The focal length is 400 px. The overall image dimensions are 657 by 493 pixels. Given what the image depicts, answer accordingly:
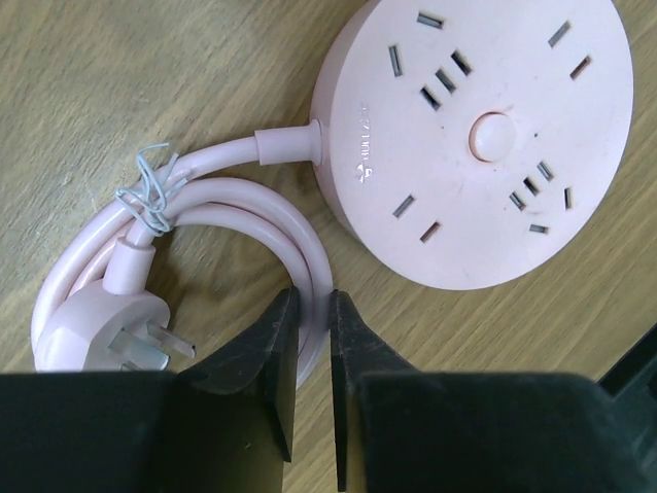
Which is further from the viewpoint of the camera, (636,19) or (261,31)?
(636,19)

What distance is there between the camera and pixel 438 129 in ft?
0.376

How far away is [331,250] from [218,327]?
5.1 cm

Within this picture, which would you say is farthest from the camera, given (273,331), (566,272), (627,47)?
(566,272)

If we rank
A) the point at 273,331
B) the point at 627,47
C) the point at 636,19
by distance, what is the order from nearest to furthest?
the point at 273,331 → the point at 627,47 → the point at 636,19

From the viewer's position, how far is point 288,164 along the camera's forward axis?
0.452ft

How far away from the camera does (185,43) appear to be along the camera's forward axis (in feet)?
0.394

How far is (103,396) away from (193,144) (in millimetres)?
109

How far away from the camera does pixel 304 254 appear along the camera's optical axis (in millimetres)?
137

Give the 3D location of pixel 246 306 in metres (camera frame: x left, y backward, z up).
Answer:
(0.030, -0.150, -0.022)

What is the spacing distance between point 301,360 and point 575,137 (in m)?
0.116

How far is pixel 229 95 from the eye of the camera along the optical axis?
0.127 metres

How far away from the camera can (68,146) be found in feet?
0.399

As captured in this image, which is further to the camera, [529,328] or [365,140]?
[529,328]

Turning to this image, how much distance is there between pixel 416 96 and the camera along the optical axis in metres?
0.110

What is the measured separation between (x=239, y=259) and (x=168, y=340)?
36 mm

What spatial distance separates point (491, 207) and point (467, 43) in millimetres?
48

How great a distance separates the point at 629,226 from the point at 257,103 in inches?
6.69

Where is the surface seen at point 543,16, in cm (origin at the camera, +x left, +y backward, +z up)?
(-5.9, -11.1, 6.4)

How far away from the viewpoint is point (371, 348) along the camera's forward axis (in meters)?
0.088

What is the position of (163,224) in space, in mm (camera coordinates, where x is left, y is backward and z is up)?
(49, -118, 6)

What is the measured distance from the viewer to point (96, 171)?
0.411ft

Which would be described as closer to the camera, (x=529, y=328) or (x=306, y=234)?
(x=306, y=234)
